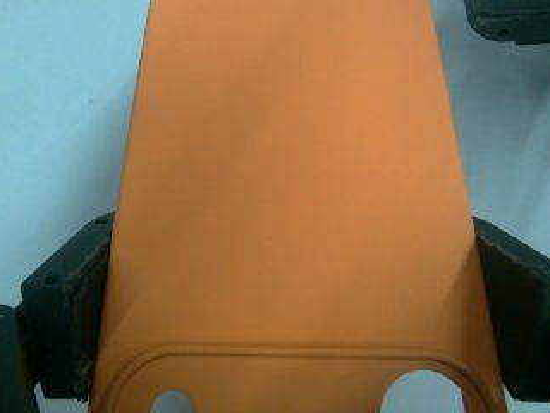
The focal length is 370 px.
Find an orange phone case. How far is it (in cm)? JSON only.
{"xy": [294, 284], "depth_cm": 7.2}
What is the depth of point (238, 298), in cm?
7.1
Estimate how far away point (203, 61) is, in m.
0.089
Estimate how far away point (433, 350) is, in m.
0.069
